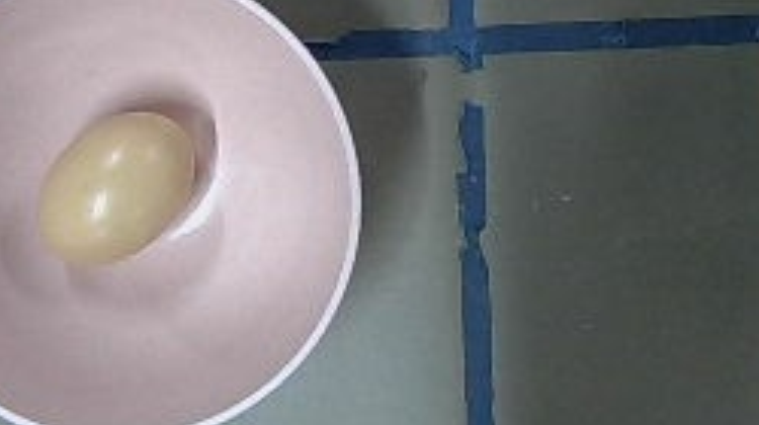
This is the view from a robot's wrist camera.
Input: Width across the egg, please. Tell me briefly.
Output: Close to 5.8 cm.
